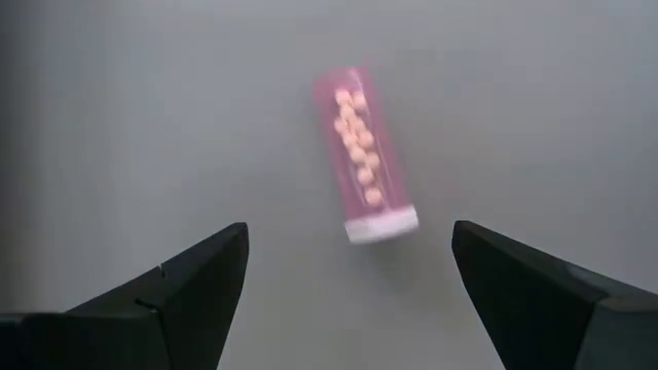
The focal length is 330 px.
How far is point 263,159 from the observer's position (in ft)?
0.481

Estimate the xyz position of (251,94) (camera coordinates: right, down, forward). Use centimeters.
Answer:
(-3.4, -4.0, 14.8)

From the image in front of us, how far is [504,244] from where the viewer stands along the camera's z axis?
0.088 metres

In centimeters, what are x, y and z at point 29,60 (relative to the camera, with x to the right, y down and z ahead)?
(-13.9, -5.8, 15.5)

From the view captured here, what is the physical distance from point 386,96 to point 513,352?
10.3 cm

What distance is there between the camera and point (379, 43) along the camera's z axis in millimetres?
144

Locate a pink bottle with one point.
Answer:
(362, 145)

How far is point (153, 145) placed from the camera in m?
0.150

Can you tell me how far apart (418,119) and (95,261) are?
15.8 centimetres

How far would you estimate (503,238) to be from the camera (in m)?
0.092

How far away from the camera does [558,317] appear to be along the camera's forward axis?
0.067 m

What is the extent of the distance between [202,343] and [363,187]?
0.083 metres

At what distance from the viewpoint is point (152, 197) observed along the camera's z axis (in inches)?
5.90

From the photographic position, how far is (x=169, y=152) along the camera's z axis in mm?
150

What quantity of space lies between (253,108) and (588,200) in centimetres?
14.7
